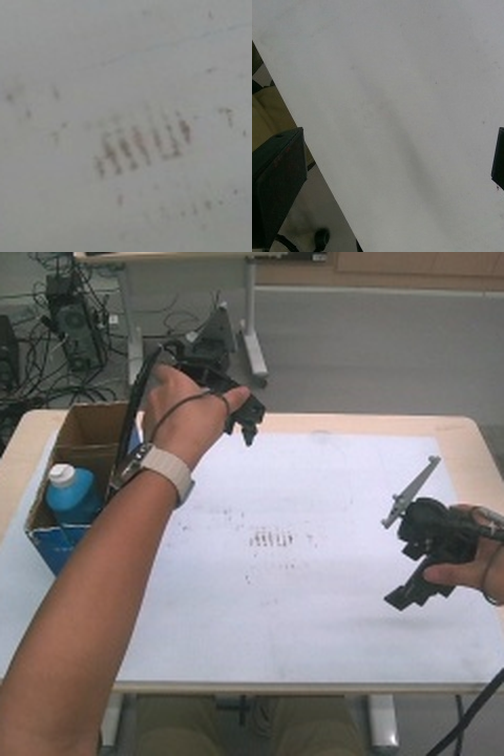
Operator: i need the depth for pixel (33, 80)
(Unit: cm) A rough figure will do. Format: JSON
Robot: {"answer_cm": 32}
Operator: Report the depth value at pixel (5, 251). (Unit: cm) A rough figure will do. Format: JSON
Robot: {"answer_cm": 31}
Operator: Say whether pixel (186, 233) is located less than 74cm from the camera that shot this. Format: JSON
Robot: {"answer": true}
